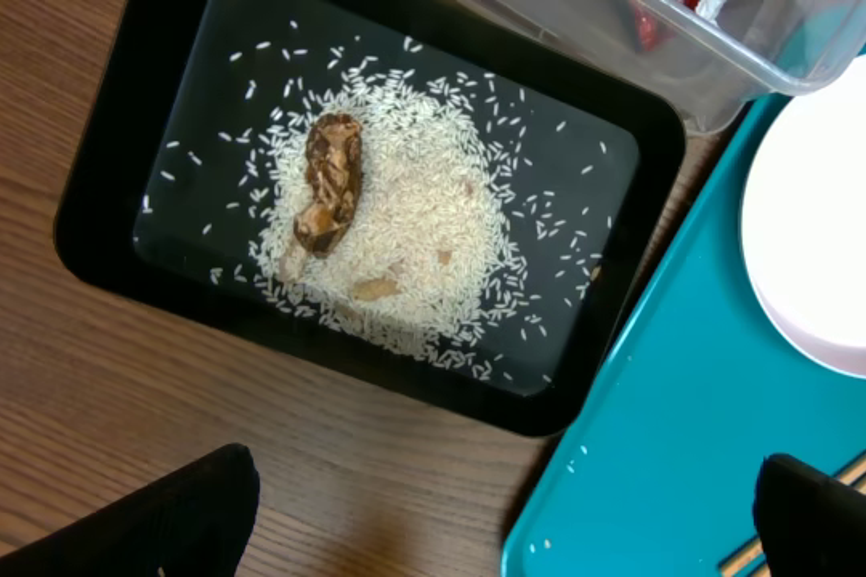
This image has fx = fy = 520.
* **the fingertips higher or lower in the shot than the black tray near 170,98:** Lower.
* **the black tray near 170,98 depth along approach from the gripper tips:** 0.22 m.
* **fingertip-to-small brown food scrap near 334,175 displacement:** Left 0.09 m, up 0.01 m and forward 0.19 m.
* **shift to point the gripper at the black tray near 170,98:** Left 0.18 m and up 0.04 m.
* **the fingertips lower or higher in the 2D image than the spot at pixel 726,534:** Higher.
